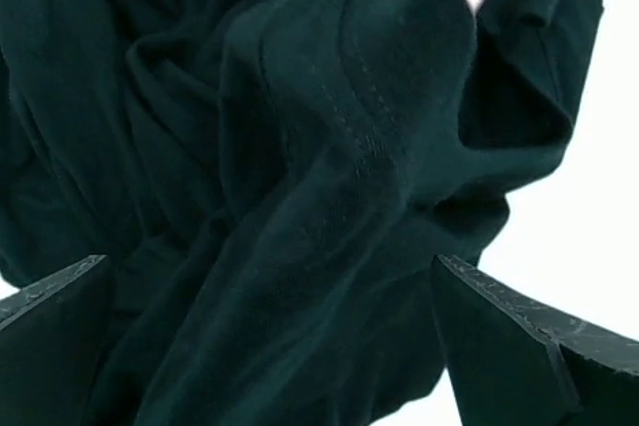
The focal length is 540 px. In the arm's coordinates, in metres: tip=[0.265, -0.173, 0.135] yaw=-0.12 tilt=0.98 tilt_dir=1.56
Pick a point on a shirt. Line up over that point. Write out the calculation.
Shirt: at (368, 104)
Spot straight below the gripper: (272, 265)
Error right in the image ≈ 0.028 m
Error up in the image ≈ 0.043 m
Image right, in the arm's axes = (cos(yaw), sin(yaw)) = (cos(-0.12), sin(-0.12)) = (0.993, -0.120)
Image up, in the arm's axes = (-sin(yaw), cos(yaw)) = (0.120, 0.993)
Move = error right * image right + error up * image up = 0.028 * (0.993, -0.120) + 0.043 * (0.120, 0.993) = (0.033, 0.039) m
Target = tip + move = (0.265, -0.173) + (0.033, 0.039) = (0.298, -0.134) m
Distance to move = sqrt(0.033^2 + 0.039^2) = 0.051 m
Lined up before moving (within 0.02 m)? 0.051 >= 0.02, so no
